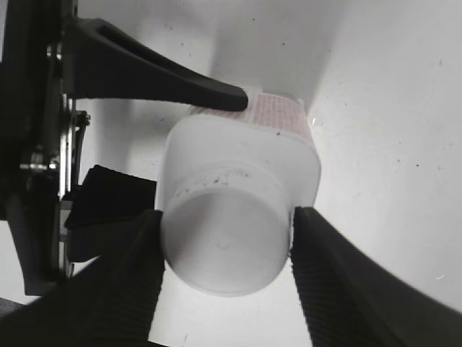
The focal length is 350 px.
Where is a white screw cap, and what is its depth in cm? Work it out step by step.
Position in the image: (225, 242)
Opposite edges: (161, 233), (288, 247)
Size in the image = √((288 - 161)² + (247 - 233)²) = 128 px
True size ≈ 3.7 cm
Depth = focal length × true size / size in the image = 350 × 3.7 / 128 = 10.1 cm
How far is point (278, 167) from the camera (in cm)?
11.7
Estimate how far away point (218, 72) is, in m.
0.199
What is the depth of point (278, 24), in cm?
18.4
